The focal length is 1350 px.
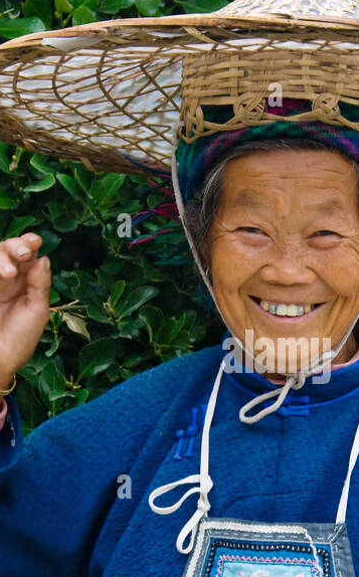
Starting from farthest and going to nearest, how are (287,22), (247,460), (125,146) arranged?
(125,146), (247,460), (287,22)

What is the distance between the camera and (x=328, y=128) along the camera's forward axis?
6.53 ft

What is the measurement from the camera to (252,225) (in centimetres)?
200

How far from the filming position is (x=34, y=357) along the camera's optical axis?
97.3 inches

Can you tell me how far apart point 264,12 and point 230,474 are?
26.3 inches

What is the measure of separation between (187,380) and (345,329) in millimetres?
277

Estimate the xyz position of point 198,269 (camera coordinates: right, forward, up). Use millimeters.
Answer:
(31, 2164, 29)

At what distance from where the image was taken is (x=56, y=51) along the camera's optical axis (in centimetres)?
197

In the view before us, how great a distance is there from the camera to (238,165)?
2020mm

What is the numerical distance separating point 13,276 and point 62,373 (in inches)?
17.9

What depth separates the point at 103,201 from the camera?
247 cm

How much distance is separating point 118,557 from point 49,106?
30.1 inches

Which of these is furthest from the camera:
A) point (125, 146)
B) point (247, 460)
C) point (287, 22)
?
point (125, 146)

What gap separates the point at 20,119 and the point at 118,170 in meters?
0.21

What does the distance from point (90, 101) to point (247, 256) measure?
48 cm

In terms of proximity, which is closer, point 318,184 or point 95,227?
point 318,184

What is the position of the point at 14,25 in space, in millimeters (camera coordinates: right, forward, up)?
(-284, 2416, 453)

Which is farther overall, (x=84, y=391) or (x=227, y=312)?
(x=84, y=391)

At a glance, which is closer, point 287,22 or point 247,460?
point 287,22

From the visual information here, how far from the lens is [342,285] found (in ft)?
6.55

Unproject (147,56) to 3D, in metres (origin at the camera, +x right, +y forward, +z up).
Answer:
(-0.05, 2.17, 0.36)

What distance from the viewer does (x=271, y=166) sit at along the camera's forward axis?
6.54 feet

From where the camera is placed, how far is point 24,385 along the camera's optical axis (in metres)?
2.51
